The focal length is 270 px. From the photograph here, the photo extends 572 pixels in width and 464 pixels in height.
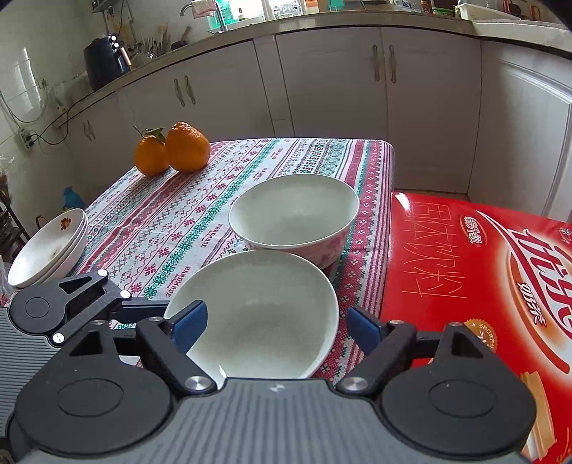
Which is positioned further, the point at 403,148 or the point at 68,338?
the point at 403,148

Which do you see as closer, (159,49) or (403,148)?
(403,148)

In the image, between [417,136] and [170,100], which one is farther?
[170,100]

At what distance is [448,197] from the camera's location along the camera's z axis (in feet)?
3.18

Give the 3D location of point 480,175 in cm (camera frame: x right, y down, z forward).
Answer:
(77.3, -26.6, 77.2)

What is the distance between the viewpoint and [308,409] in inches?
1.85

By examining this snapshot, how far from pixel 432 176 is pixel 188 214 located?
39.18 inches

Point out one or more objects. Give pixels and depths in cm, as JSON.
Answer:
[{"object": "red carton", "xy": [476, 286], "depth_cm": 19.0}, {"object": "dark appliance", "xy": [107, 61], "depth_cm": 94.9}, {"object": "striped tablecloth", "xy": [172, 228], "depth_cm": 32.8}]

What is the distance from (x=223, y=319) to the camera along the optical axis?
16.5cm

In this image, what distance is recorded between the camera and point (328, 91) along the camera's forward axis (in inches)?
33.46

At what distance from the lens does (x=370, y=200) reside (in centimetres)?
29.0

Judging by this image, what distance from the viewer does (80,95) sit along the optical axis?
1.14 m

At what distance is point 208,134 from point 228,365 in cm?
117.4

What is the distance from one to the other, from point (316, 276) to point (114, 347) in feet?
0.38

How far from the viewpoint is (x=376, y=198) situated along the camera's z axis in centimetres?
29.0

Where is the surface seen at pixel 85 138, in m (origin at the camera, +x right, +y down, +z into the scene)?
(-1.263, -0.704, 1.311)

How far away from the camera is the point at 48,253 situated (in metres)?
0.33

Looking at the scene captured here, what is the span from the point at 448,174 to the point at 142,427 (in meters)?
1.18
